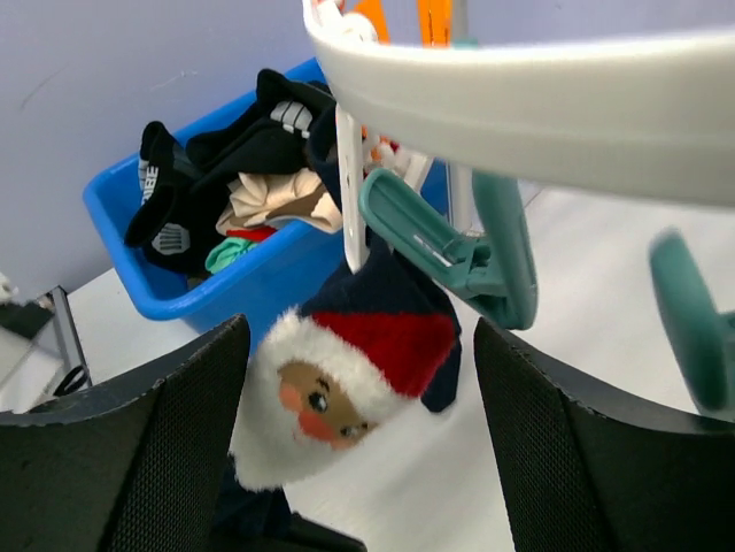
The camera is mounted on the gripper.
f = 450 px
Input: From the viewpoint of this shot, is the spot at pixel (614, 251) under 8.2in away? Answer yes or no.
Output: no
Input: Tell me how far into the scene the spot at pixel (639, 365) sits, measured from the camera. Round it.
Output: approx. 35cm
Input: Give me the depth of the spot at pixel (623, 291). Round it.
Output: approx. 40cm
